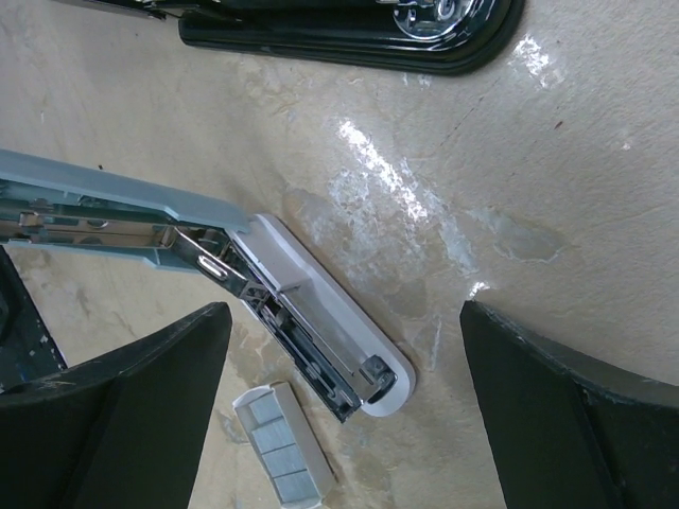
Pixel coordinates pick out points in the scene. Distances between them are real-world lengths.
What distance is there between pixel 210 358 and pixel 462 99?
119 millimetres

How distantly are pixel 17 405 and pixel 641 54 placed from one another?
160 mm

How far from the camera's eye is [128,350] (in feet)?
0.319

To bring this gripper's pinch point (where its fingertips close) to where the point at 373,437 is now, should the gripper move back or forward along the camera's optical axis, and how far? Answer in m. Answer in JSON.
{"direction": "forward", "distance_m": 0.034}

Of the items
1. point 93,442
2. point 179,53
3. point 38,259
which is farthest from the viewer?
point 38,259

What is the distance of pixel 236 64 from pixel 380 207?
10.0cm

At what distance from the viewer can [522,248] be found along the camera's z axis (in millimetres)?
139

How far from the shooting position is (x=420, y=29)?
0.130 meters

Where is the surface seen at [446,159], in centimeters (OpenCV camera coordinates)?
(3.5, -3.6, 14.8)

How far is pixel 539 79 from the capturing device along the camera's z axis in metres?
0.129

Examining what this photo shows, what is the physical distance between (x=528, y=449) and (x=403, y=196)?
0.314 ft

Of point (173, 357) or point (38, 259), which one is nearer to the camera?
point (173, 357)

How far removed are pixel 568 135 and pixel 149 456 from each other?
14.3 centimetres

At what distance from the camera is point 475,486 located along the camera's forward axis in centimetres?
16.1

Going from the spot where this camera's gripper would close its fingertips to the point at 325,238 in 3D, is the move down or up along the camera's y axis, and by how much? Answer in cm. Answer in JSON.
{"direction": "up", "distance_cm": 2.8}

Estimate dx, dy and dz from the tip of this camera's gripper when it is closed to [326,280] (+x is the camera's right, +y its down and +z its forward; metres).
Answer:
(-0.008, -0.010, 0.028)

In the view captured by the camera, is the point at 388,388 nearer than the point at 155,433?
No

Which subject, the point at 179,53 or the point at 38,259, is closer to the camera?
the point at 179,53

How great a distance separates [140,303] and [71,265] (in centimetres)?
8.7

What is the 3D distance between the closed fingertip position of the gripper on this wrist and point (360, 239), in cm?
3.6

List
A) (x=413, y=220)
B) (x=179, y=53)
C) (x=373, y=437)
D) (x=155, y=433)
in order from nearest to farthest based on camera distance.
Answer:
(x=155, y=433), (x=413, y=220), (x=373, y=437), (x=179, y=53)

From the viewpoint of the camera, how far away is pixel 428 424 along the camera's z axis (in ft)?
0.552

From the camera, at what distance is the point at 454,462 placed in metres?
0.165

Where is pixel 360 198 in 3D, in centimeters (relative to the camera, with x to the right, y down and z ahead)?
(0.5, -2.5, 16.9)

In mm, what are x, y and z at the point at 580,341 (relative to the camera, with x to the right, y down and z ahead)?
(76, 26, 134)

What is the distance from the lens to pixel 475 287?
150 mm

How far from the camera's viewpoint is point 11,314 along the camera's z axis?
356mm
